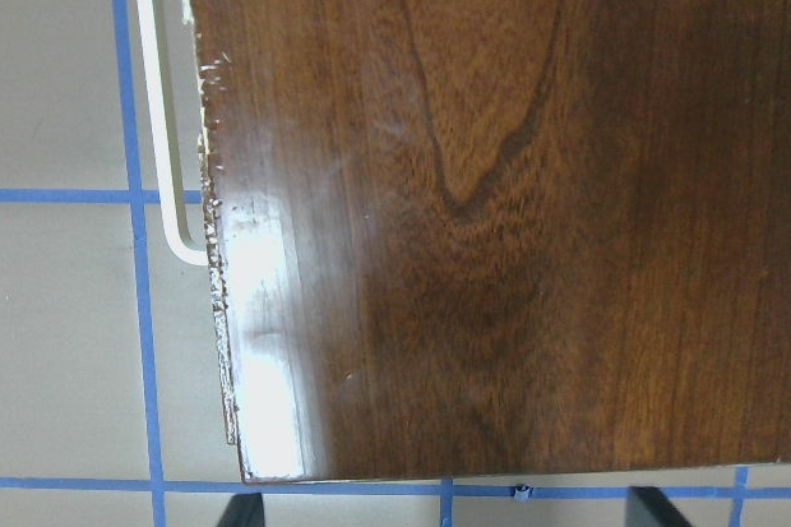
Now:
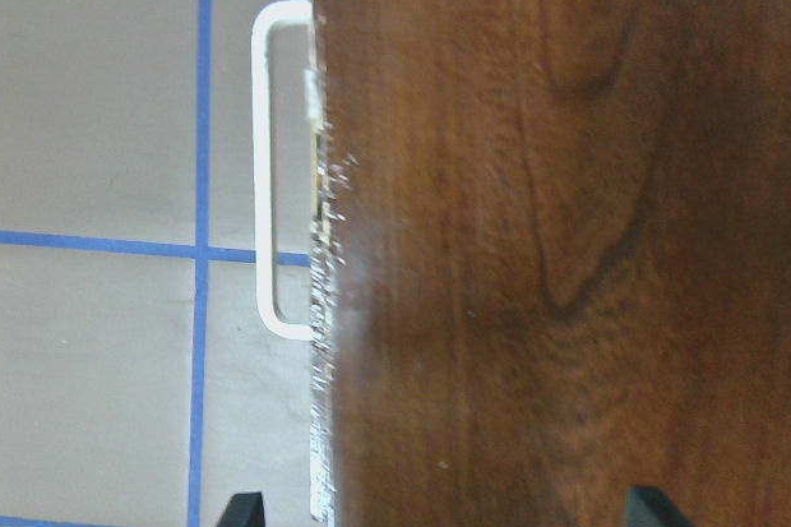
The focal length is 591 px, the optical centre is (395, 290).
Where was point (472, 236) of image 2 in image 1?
[361, 132]
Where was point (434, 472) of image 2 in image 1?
[340, 385]
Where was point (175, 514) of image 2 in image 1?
[137, 463]
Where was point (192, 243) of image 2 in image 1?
[125, 187]
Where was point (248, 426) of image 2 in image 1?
[201, 371]
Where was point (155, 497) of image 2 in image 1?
[115, 447]
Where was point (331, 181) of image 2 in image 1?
[204, 84]
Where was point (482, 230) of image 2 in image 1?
[371, 125]
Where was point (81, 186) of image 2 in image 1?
[5, 135]
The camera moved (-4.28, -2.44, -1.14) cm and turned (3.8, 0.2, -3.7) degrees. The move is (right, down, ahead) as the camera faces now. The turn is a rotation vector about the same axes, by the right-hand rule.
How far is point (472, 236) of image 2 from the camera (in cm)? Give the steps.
Match in image 1: (361, 132)
Lens distortion: small
With the camera's turn undone = (361, 132) rotated by (-3.8, -0.2, 3.7) degrees = (368, 171)
Parallax in x = 368 − 472 = -104 px
Pixels from centre = 368 − 395 = -27 px
Depth = (focal length × move right − pixels from centre × move ahead) ÷ parallax = (591 × (-4.28) − (-27) × (-1.14)) ÷ (-104) = (-2529.48 − 30.78) ÷ (-104) = -2560.26 ÷ (-104) = 24.6 cm
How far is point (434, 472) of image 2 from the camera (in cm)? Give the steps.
Match in image 1: (340, 385)
Lens distortion: small
With the camera's turn undone = (340, 385) rotated by (-3.8, -0.2, 3.7) degrees = (330, 422)
Parallax in x = 330 − 434 = -104 px
Pixels from centre = 330 − 395 = -65 px
Depth = (focal length × move right − pixels from centre × move ahead) ÷ parallax = (591 × (-4.28) − (-65) × (-1.14)) ÷ (-104) = (-2529.48 − 74.1) ÷ (-104) = -2603.58 ÷ (-104) = 25.0 cm
